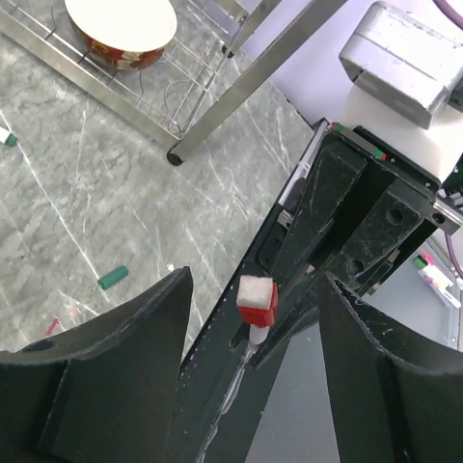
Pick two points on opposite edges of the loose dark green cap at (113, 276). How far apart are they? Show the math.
Actual size ~ 3.1 cm
Edges: (101, 285), (127, 268)
Size in pixels = sqrt((127 - 101)**2 + (285 - 268)**2) = 31 px
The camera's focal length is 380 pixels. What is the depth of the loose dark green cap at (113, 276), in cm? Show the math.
Depth = focal length * actual size / size in pixels = 380 * 3.1 / 31 = 38.0 cm
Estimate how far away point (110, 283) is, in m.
0.39
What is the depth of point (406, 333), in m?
0.09
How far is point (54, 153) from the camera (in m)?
0.40
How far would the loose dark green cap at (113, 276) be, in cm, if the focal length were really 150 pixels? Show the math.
Depth = focal length * actual size / size in pixels = 150 * 3.1 / 31 = 15.0 cm
